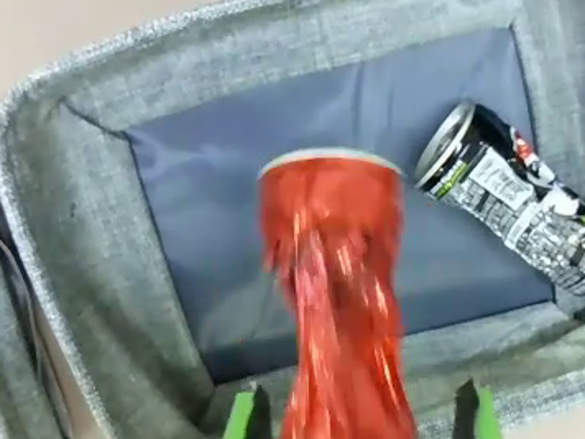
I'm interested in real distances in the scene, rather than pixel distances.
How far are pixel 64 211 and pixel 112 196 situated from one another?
31mm

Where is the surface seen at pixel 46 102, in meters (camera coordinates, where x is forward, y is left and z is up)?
(0.254, 0.112, 0.054)

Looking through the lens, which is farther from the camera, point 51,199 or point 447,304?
point 447,304

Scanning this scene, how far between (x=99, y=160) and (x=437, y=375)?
221 millimetres

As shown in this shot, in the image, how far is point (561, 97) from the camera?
11.54 inches

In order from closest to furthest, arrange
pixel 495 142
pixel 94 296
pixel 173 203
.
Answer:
pixel 495 142 < pixel 94 296 < pixel 173 203

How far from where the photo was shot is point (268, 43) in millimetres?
289

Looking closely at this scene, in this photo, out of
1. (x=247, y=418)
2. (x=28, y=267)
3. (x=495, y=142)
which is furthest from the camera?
(x=495, y=142)

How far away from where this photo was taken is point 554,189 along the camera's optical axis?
10.74 inches

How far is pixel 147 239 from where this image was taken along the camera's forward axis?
317 mm

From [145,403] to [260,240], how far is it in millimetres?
105

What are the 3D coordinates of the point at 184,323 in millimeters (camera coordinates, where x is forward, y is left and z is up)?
(330, 61, -58)

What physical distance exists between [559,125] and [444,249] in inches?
3.67

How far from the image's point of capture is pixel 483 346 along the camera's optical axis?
328 mm

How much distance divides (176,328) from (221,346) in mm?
28

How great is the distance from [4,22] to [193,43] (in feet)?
0.409

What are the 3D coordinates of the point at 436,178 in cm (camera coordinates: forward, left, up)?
(26.9, -6.6, 1.9)

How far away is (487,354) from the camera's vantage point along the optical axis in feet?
1.066

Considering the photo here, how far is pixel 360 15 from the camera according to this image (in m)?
0.286

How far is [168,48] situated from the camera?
26.3cm

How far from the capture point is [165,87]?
295 millimetres

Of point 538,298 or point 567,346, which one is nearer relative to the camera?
point 567,346

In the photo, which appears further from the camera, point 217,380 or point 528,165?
point 217,380
